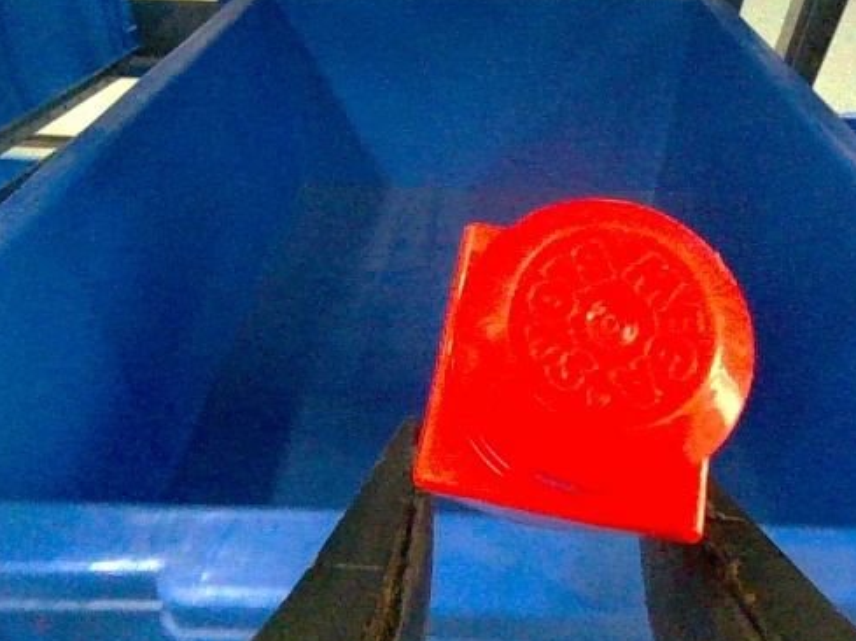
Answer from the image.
Not the length, the width: how wide is the red block? Write numbers in words.
Answer: three centimetres
what is distance of the red block to the camera
Write numbers in words.
Answer: seven centimetres
